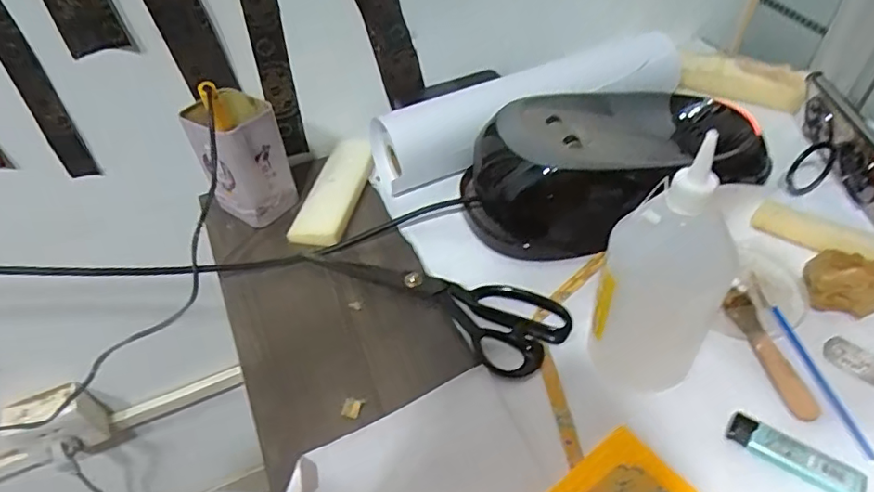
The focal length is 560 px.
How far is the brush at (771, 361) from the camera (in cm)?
41.4
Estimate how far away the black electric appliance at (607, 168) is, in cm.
52.4
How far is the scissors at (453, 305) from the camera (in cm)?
47.7
